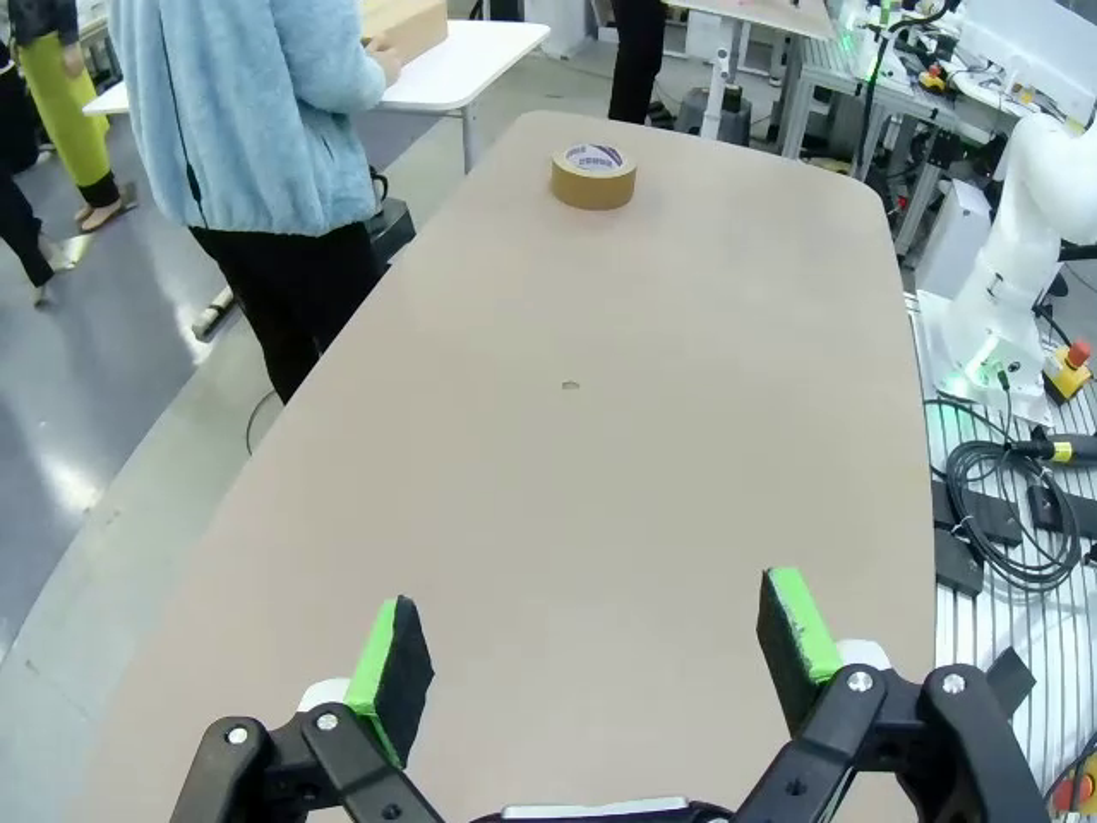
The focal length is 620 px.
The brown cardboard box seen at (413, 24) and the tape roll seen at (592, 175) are 75cm apart.
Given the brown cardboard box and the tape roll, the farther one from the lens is the brown cardboard box.
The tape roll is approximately 10cm in width.
